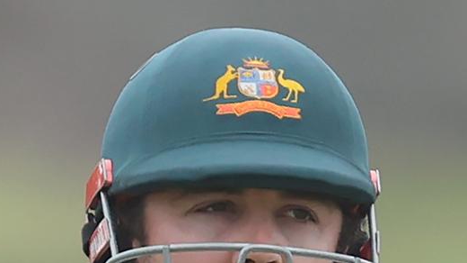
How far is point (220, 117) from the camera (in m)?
11.305
